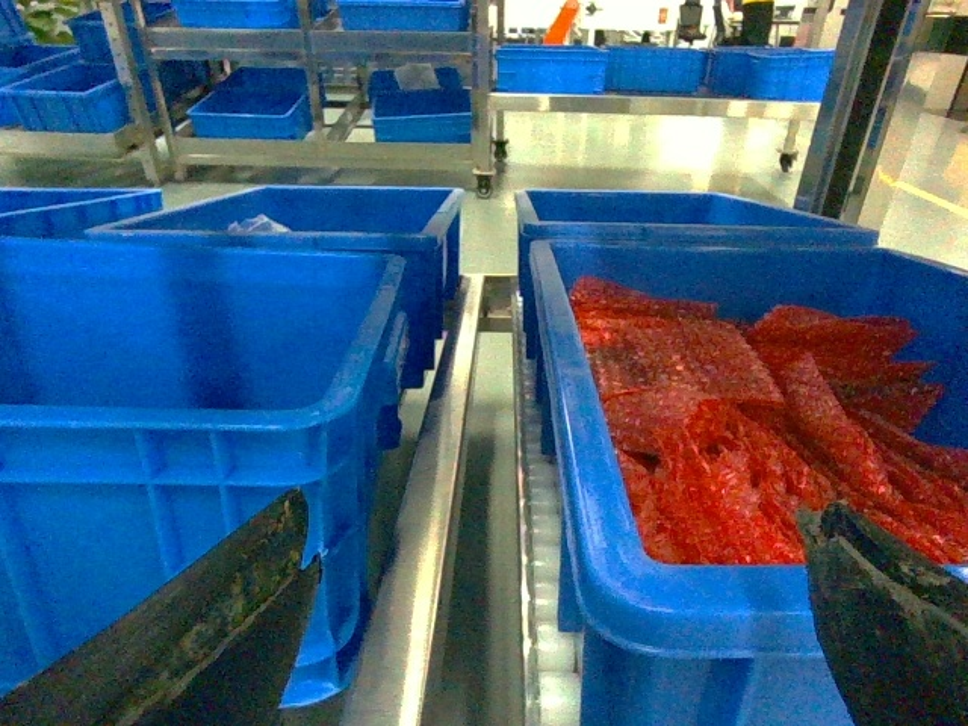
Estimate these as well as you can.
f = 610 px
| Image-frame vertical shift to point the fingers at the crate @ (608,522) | down |
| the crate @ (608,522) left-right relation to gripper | right |
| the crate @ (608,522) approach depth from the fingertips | 6 cm |
